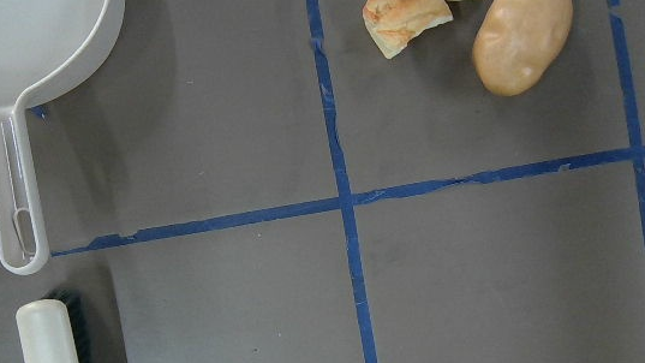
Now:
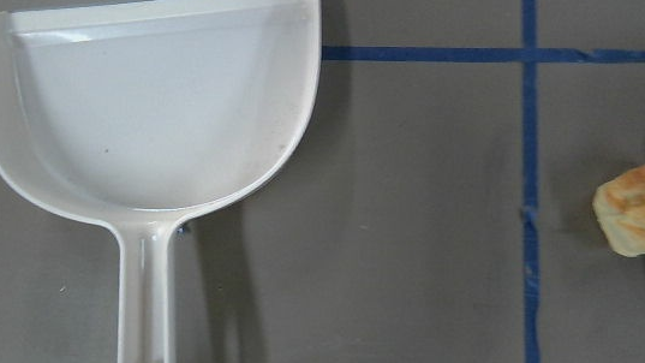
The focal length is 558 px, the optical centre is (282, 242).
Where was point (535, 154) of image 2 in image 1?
out of view
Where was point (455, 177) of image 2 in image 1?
[253, 25]
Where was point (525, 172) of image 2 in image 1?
[307, 10]
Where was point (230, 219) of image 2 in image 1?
[80, 98]
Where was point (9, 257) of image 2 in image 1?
out of view
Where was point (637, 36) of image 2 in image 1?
out of view
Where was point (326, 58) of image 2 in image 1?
out of view
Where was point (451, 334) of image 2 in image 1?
[273, 153]
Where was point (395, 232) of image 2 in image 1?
[214, 80]
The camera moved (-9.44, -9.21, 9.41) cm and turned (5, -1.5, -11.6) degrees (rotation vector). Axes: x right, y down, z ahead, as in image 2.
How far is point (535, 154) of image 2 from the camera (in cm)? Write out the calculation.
Match in image 1: out of view, so can't triangulate
Depth ≈ 36.7 cm
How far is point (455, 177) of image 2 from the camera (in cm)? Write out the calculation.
Match in image 1: (253, 25)
Lens distortion: small
With the camera's turn undone = (253, 25) rotated by (-5, 1.5, 11.6) degrees = (306, 79)
Parallax in x = 306 − 455 = -149 px
Pixels from centre = 306 − 282 = 24 px
Depth = (focal length × move right − pixels from centre × move ahead) / parallax = (558 × (-9.44) − 24 × 9.41) / (-149) = (-5267.52 − 225.84) / (-149) = -5493.36 / (-149) = 36.9 cm
